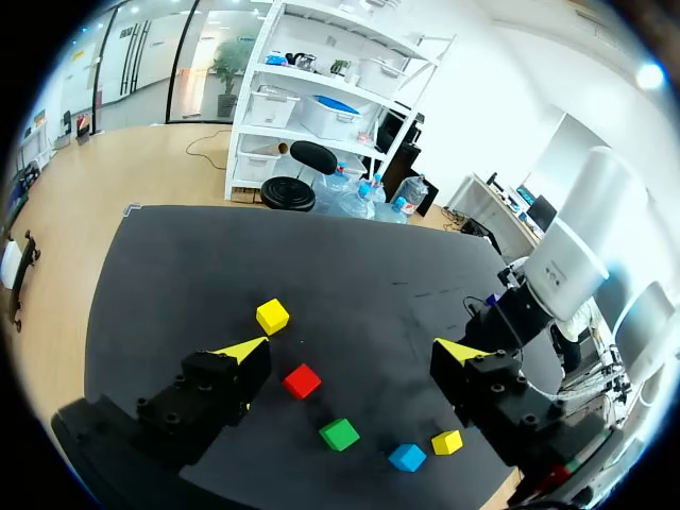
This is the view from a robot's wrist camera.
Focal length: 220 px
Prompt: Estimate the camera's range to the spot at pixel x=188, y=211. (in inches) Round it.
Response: 13

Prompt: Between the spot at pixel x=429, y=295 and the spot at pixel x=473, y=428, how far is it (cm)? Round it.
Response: 29

